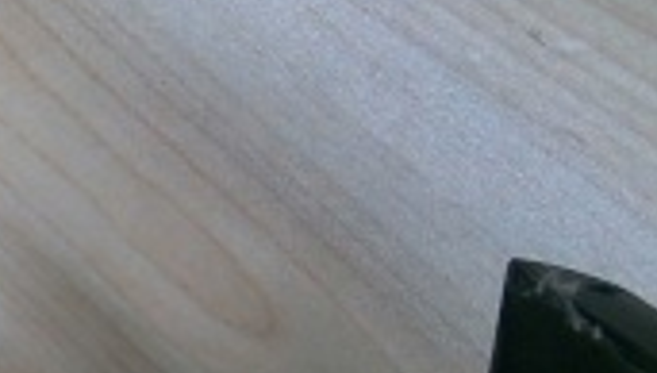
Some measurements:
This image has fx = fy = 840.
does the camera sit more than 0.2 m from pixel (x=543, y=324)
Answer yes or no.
no
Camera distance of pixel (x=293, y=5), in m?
0.136 m
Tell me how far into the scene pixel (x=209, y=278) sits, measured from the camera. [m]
0.126 m
